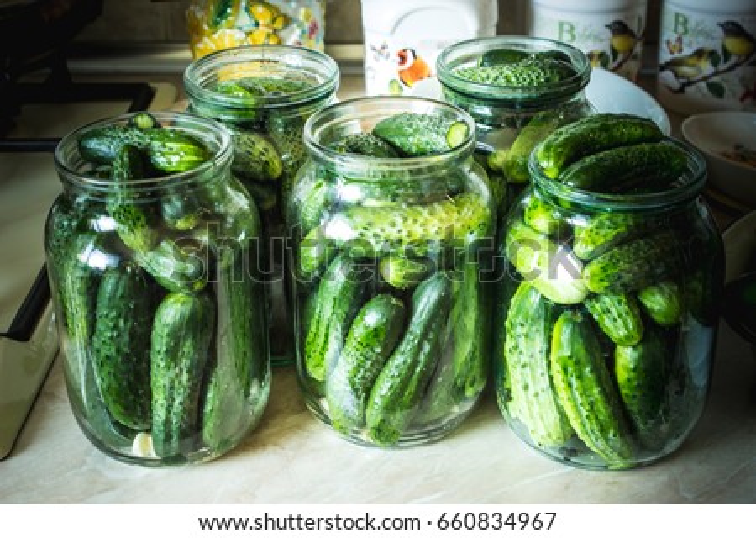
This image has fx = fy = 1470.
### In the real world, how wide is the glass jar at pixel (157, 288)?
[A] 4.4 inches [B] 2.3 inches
A

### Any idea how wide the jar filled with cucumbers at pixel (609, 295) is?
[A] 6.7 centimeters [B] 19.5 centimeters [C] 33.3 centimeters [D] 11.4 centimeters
D

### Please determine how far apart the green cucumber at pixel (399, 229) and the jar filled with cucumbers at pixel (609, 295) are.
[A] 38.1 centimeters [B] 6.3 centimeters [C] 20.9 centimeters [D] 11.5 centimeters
D

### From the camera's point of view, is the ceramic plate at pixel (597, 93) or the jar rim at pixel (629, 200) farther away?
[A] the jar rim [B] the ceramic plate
B

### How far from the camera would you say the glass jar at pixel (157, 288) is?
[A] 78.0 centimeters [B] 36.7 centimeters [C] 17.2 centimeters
A

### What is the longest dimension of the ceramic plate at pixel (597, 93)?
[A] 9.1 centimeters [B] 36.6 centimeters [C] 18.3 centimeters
C

